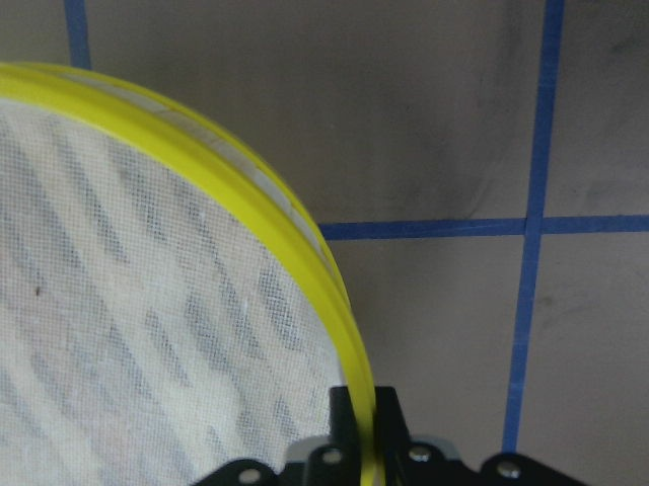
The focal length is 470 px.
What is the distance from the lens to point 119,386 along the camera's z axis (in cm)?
20.4

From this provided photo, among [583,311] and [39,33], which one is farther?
[583,311]

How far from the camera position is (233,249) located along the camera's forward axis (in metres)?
0.174

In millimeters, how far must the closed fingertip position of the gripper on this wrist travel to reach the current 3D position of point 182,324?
82

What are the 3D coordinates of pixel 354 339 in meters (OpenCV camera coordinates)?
(0.007, 0.030, 0.141)

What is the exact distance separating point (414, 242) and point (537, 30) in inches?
5.02

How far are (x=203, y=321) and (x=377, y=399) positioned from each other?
81 mm

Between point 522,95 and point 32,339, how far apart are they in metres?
0.262

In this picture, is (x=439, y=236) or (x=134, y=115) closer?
(x=134, y=115)

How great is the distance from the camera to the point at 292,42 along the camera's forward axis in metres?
0.238

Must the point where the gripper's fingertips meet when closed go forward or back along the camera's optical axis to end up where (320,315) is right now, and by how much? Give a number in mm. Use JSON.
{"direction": "back", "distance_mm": 21}

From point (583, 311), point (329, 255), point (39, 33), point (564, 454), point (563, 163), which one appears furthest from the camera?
point (564, 454)

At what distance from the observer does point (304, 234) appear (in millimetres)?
138

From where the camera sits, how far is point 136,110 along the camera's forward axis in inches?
4.97

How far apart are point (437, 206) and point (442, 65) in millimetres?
75

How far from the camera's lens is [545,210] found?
0.266 meters

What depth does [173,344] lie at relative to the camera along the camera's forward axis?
0.638ft

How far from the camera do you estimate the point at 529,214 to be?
0.267m

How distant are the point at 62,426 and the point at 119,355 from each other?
47 millimetres

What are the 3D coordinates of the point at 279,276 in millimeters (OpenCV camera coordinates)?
(-19, 14, 172)

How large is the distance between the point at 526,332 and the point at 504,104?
0.136 meters

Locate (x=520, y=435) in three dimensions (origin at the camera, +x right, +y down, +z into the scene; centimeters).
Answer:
(12.4, 12.8, 30.5)

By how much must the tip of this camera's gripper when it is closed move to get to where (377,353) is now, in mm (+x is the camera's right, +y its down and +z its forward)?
(18, 9, 125)

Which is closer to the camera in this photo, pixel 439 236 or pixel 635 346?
pixel 439 236

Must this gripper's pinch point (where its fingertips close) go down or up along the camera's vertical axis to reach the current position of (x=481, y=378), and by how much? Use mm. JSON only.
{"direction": "down", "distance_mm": 26}

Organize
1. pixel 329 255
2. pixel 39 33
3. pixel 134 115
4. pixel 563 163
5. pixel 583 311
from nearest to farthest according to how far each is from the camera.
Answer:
pixel 134 115, pixel 329 255, pixel 39 33, pixel 563 163, pixel 583 311

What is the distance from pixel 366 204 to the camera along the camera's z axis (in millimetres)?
261
